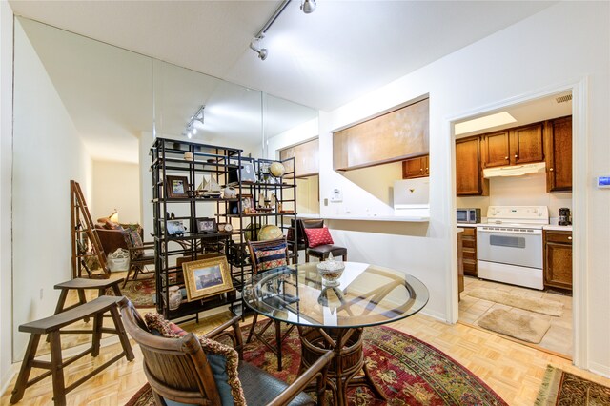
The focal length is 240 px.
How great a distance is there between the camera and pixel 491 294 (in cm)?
328

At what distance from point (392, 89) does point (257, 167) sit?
2.03m

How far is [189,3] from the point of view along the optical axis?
183 centimetres

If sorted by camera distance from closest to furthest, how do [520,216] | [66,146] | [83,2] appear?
[83,2], [66,146], [520,216]

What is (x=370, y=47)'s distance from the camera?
234cm

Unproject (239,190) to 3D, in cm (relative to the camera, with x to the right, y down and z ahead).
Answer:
(-73, -14, 264)

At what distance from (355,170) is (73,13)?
361cm

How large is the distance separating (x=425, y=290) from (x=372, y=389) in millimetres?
742

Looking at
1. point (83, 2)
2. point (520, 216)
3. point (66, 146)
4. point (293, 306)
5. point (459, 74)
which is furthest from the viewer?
point (520, 216)

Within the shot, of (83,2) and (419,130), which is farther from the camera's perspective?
(419,130)

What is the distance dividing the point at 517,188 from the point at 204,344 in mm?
5129

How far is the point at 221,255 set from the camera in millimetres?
2684

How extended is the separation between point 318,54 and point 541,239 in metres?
3.83

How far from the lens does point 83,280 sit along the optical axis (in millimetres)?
2133

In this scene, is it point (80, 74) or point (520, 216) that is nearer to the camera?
point (80, 74)

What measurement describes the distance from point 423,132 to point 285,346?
271 cm

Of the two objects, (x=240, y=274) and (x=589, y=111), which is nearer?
(x=589, y=111)

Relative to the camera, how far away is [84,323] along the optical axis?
8.26 ft

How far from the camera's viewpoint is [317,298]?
1.64 meters

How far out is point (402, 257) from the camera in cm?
296

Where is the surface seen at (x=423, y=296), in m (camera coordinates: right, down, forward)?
(0.76, 0.61, 1.53)

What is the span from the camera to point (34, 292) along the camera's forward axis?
210 centimetres

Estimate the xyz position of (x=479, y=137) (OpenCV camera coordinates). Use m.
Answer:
(3.07, -1.15, 4.18)
